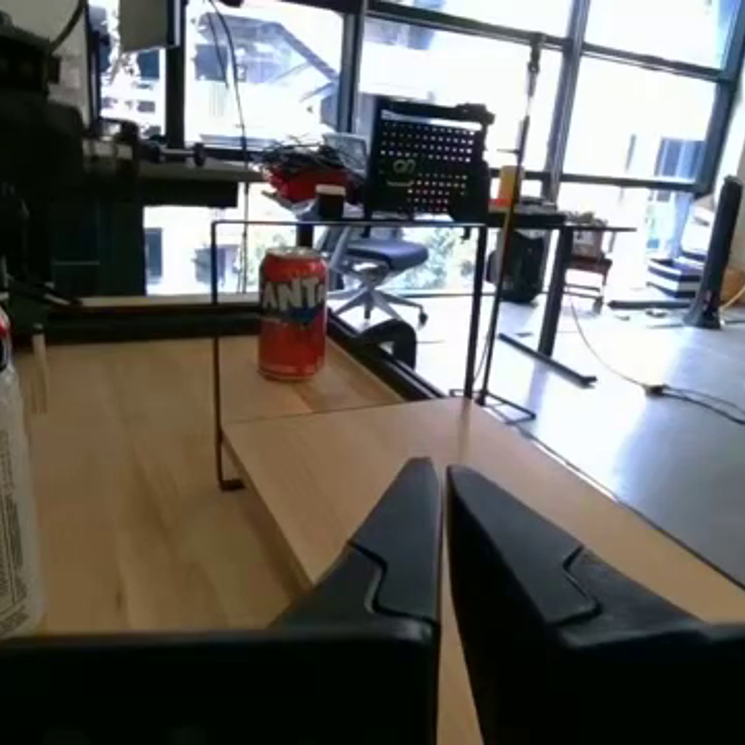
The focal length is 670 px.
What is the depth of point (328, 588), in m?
0.065
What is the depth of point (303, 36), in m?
3.476
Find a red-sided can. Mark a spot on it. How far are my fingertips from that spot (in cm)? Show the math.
Where the fingertips would meet: at (457, 490), depth ≈ 10.9 cm
Red-sided can: at (290, 350), depth ≈ 63.8 cm
Forward = object depth - fingertip depth = 63.8 - 10.9 = 52.9 cm
Right of the fingertips ≈ -10.7 cm
Down from the fingertips ≈ -4.2 cm
Straight-line distance = sqrt(forward^2 + right^2 + down^2) = sqrt(52.9^2 + (-10.7)^2 + (-4.2)^2) = 54.1 cm
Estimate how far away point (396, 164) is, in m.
2.408
